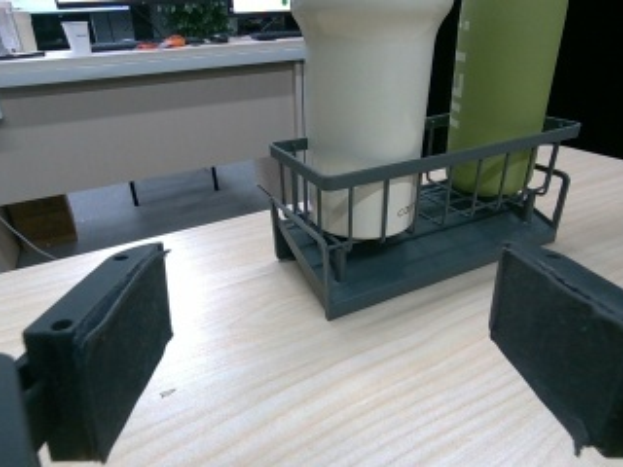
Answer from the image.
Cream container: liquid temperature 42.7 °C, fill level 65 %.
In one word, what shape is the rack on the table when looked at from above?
Rectangular
Depth estimate for the basket at pixel (x=415, y=209), please. A rough figure will do. Answer in a sentence.
The depth of the basket at pixel (x=415, y=209) is 31 cm.
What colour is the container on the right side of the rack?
Olive green
For the bottle at pixel (x=501, y=92) and the tumbler at pixel (x=368, y=107), how much farther from the camera is the first? A rough figure will do. Answer in a sentence.
In this image, the bottle at pixel (x=501, y=92) is behind the tumbler at pixel (x=368, y=107) by roughly 6 cm.
The tumbler at pixel (x=368, y=107) to the basket at pixel (x=415, y=209), how far? A rough figure will do. Answer in a sentence.
The distance separating the tumbler at pixel (x=368, y=107) and the basket at pixel (x=415, y=209) is roughly 9 cm.
need distance the point at (x=380, y=224) to the bottle at pixel (x=501, y=92)
A rough figure will do. Answer in a sentence.
A straight line from the point at (x=380, y=224) to the bottle at pixel (x=501, y=92) would be 14 cm long.
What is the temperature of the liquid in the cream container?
The liquid in the cream container is at 42.7 °C.
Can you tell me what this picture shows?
A dark wire rack holding two drink containers stands on a light wood-grain table between two black gripper fingers, with an office desk in the background.
